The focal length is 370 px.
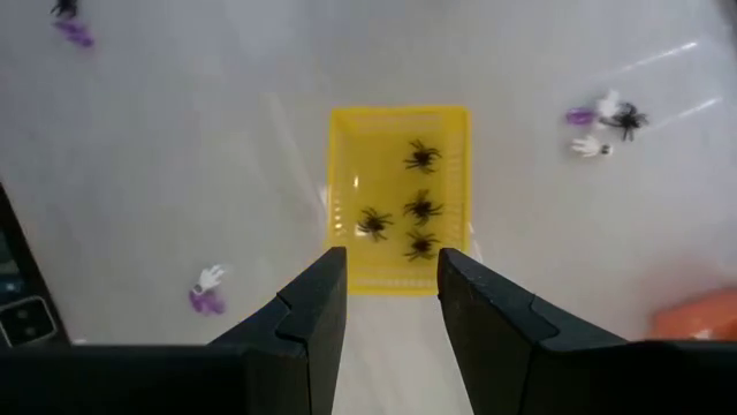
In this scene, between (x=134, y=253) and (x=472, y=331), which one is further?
(x=134, y=253)

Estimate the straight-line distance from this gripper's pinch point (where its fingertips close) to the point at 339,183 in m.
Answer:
0.217

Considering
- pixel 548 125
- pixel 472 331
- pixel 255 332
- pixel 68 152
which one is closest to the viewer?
pixel 255 332

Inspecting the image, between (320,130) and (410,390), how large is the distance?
0.874 feet

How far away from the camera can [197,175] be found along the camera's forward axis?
14.54 inches

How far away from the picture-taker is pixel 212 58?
0.362 meters

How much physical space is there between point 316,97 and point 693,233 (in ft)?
1.214

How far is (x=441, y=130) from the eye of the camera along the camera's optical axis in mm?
331

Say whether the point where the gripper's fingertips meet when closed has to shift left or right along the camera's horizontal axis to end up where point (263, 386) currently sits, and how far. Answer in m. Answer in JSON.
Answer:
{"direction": "left", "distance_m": 0.021}

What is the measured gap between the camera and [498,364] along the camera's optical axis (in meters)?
0.072

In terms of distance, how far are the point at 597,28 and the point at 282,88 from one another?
0.293 meters

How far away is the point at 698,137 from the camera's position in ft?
1.090

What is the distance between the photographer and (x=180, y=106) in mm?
367

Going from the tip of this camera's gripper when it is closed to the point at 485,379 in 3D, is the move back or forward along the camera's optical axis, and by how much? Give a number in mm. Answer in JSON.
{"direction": "back", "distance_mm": 31}

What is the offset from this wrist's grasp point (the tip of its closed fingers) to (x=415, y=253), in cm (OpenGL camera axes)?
(3.6, -2.5, -24.4)

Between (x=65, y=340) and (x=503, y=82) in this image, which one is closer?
(x=503, y=82)

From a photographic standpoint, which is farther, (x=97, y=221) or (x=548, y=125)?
(x=97, y=221)

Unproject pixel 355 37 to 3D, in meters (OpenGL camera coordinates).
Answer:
(-0.010, 0.159, -0.351)

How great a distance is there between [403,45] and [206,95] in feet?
0.643

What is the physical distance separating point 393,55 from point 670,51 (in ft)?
0.812

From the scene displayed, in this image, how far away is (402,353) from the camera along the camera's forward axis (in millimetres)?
363

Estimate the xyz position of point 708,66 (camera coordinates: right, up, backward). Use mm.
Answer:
(304, 124, -328)

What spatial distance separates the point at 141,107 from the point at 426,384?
39.3cm

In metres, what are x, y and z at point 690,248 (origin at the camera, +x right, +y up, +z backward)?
(0.297, -0.038, -0.338)

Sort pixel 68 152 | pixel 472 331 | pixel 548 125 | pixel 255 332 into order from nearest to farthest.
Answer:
pixel 255 332
pixel 472 331
pixel 548 125
pixel 68 152

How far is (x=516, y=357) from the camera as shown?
66 millimetres

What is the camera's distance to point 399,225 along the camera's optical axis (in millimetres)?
354
